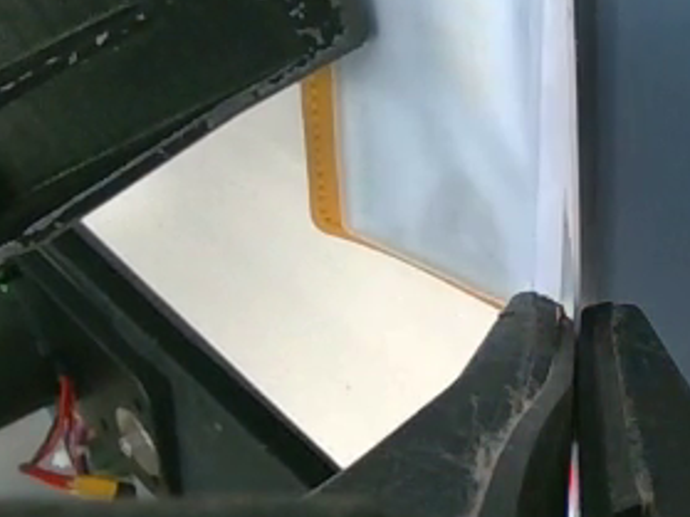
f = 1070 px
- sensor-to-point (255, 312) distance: 0.335m
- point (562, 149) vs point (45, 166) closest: point (562, 149)
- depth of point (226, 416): 0.387m
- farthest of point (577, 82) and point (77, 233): point (77, 233)
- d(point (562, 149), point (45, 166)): 0.097m
